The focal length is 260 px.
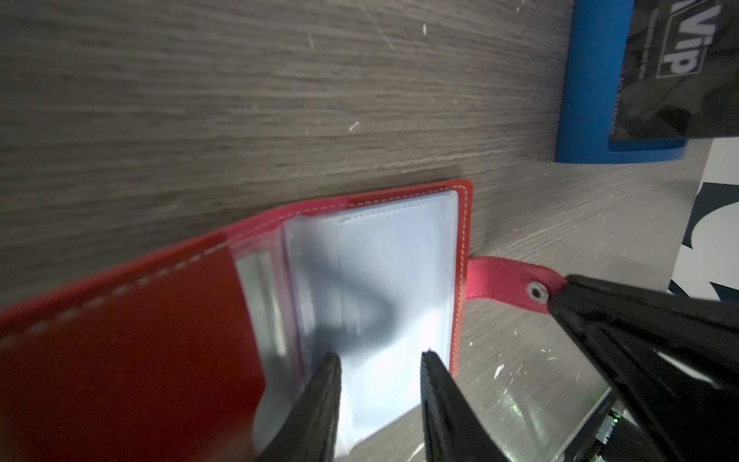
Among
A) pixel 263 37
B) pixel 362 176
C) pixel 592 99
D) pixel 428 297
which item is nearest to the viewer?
pixel 263 37

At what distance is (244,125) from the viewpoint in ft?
0.22

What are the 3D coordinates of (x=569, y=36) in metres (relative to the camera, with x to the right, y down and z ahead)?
(0.104, -0.093, 0.137)

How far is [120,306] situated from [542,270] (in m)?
0.13

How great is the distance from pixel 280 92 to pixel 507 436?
28.1 cm

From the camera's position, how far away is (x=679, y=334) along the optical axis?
76 millimetres

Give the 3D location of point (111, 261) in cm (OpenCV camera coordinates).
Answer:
(-6.2, 0.8, 6.0)

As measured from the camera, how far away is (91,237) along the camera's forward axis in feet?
0.19

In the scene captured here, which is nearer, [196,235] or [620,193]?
[196,235]

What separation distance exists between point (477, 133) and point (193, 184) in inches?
4.20

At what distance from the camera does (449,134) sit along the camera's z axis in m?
0.10

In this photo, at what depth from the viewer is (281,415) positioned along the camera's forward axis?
0.302 ft

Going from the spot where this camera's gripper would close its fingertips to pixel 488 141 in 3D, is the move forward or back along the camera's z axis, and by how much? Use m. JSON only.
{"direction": "forward", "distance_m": 0.025}

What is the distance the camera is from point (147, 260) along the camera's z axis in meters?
0.06

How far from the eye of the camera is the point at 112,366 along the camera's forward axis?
0.06 meters

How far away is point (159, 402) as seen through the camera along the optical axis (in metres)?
0.07

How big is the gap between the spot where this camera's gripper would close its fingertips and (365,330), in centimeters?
1.4

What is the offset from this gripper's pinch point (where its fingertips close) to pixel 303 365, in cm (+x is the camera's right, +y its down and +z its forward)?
(-2.4, -0.4, -0.4)

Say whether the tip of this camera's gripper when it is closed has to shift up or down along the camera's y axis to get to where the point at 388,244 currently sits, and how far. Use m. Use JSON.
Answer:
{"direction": "up", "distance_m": 0.044}

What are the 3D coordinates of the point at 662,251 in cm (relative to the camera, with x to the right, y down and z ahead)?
(42.5, 4.1, 38.1)

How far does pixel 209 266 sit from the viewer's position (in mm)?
69

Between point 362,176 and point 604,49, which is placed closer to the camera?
point 362,176

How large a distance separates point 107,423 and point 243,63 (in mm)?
90

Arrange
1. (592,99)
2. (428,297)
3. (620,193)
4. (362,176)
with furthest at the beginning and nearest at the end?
(620,193) > (592,99) > (428,297) > (362,176)

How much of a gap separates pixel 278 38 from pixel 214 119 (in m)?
0.03

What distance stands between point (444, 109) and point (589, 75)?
3.90 inches

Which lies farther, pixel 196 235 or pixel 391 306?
pixel 391 306
